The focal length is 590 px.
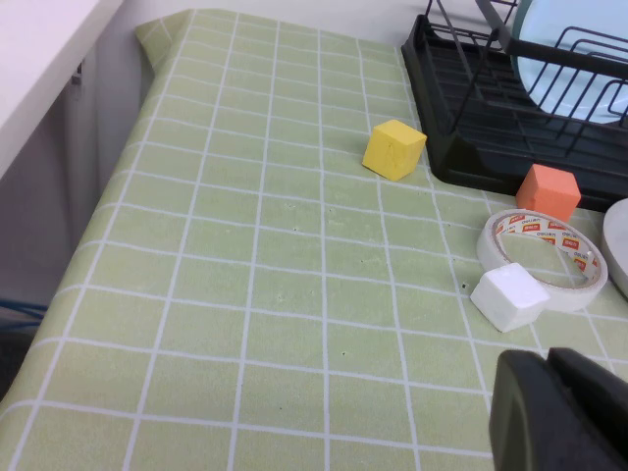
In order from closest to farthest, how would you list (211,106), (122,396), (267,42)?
(122,396) → (211,106) → (267,42)

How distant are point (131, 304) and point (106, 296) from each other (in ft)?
0.052

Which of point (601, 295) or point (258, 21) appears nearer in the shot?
point (601, 295)

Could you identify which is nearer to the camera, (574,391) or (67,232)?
(574,391)

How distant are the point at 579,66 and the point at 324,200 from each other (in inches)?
9.32

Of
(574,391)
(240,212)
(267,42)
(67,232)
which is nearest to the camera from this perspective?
(574,391)

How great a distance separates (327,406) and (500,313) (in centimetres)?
14.0

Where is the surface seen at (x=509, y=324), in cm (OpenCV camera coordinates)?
(13.0, 5.3, 38.9)

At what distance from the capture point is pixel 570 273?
461 millimetres

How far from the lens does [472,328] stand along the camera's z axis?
15.52 inches

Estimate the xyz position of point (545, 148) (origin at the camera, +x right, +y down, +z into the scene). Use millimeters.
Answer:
(236, -96, 601)

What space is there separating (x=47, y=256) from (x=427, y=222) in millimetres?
719

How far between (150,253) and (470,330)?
21.6 centimetres

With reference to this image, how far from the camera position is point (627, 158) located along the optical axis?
624mm

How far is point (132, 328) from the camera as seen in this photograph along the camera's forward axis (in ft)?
1.107

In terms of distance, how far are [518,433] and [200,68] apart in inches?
22.95

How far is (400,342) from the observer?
1.216 feet

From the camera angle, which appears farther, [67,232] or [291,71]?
[67,232]

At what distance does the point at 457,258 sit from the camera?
449 mm

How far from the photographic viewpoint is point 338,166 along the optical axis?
1.714ft

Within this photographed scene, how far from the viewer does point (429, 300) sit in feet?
1.334

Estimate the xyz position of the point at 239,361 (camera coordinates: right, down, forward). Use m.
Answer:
(-0.040, 0.066, 0.334)

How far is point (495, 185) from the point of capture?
1.772 ft
